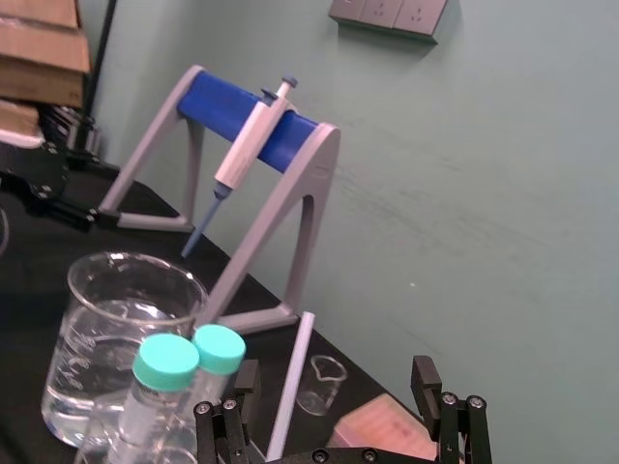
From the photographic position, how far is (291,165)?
415mm

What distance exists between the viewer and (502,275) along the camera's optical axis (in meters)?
0.64

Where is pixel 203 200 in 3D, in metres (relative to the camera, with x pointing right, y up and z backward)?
(-0.327, 0.112, -1.135)

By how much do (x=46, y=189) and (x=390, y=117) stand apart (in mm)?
620

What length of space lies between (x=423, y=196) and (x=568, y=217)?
0.786 feet

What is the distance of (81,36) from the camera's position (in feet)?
4.97

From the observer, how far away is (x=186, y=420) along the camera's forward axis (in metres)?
0.24

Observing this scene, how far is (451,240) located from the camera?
0.70m

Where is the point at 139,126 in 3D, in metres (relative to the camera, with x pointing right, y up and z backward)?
(-0.638, 0.412, -1.390)

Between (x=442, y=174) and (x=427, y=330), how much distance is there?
29.5 cm

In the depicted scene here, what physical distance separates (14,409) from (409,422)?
12.70 inches

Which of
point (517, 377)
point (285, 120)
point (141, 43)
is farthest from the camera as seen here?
point (141, 43)

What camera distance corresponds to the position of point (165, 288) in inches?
12.29

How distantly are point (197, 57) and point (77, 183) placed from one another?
67.5cm

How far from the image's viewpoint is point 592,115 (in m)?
0.57

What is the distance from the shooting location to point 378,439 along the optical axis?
325 mm

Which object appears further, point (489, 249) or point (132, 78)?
point (132, 78)

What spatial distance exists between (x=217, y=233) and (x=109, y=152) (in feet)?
2.57

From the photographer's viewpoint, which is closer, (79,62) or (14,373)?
(14,373)

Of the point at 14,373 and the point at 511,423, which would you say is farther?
the point at 511,423

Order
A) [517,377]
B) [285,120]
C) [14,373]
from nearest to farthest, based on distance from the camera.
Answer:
[14,373] → [285,120] → [517,377]

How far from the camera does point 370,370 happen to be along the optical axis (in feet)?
2.61

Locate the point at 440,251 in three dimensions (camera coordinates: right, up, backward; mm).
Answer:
(237, -25, -710)
